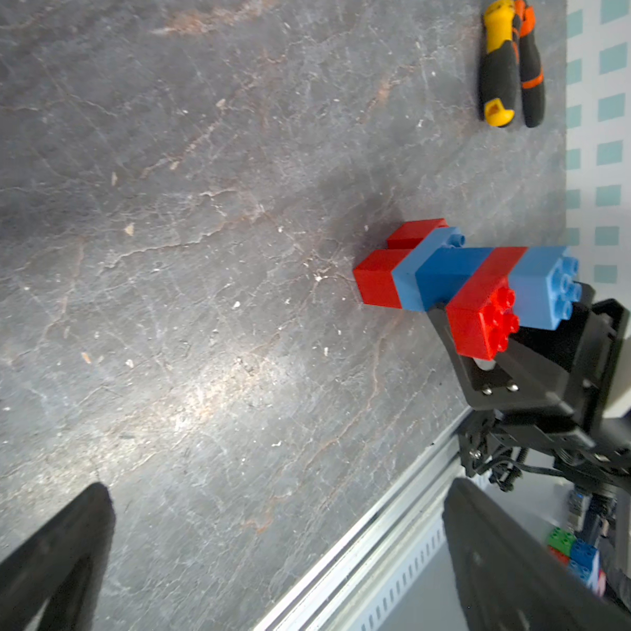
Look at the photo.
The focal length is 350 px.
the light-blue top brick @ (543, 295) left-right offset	right: 0.15m
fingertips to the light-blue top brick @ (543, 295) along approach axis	0.11m
